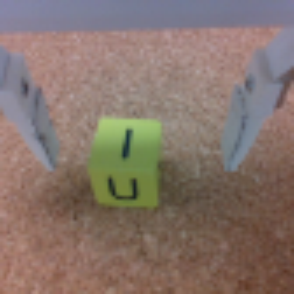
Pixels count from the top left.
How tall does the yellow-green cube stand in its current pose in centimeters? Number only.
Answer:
3.5
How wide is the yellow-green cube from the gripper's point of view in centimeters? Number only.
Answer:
3.4
